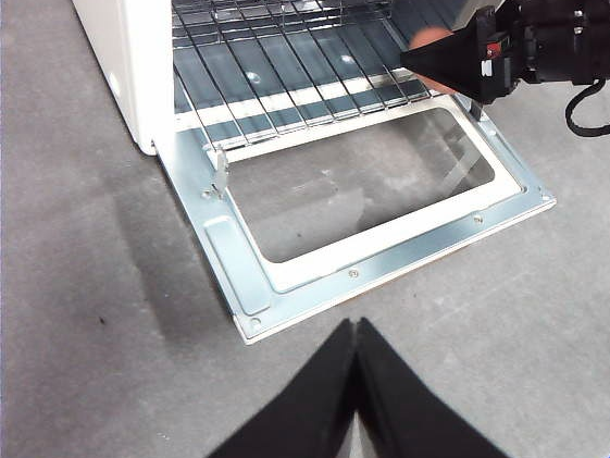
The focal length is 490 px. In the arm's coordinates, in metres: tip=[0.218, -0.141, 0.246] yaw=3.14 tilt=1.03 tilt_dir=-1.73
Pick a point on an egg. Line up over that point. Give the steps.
Egg: at (434, 39)
Spot straight below the gripper: below the image
Offset right in the image ≈ 0.094 m
Offset up in the image ≈ 0.312 m
Image right, in the arm's axes = (cos(yaw), sin(yaw)) = (cos(3.14), sin(3.14)) = (-1.000, 0.002)
Image up, in the arm's axes = (-sin(yaw), cos(yaw)) = (-0.002, -1.000)
Move = offset right · image right + offset up · image up = 0.094 · (-1.000, 0.002) + 0.312 · (-0.002, -1.000) = (-0.095, -0.312) m
New position = tip + move = (0.218, -0.141) + (-0.095, -0.312) = (0.123, -0.453) m
Length of the move = √((-0.095)² + (-0.312)²) = 0.326 m
Lined up before the move (within 0.02 m)? 0.326 ≥ 0.02, so no
